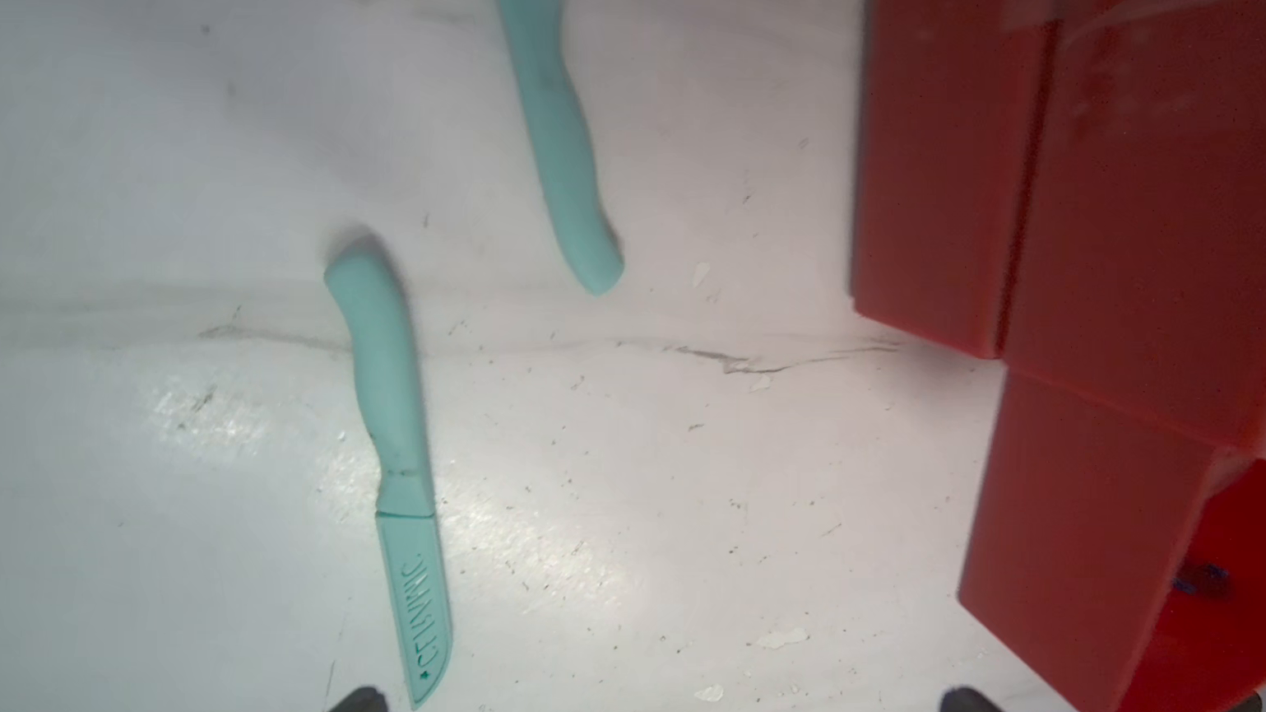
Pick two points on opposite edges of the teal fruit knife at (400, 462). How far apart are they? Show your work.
Actual size ≈ 16.0 cm
Edge pixels: (355, 240), (443, 672)
Size in the image = √((443 − 355)² + (672 − 240)²) = 441 px
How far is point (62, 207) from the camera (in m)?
0.144
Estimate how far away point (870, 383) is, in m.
0.267
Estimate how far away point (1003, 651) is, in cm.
39.4
